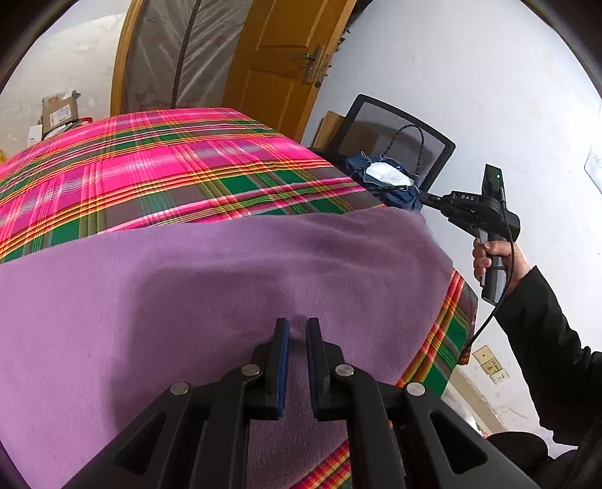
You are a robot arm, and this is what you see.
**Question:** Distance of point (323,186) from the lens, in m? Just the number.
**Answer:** 0.301

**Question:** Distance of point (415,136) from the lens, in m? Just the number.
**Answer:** 0.636

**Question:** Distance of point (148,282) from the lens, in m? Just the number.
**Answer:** 0.120

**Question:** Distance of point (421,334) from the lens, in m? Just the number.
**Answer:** 0.154

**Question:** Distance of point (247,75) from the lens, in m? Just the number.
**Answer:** 1.011

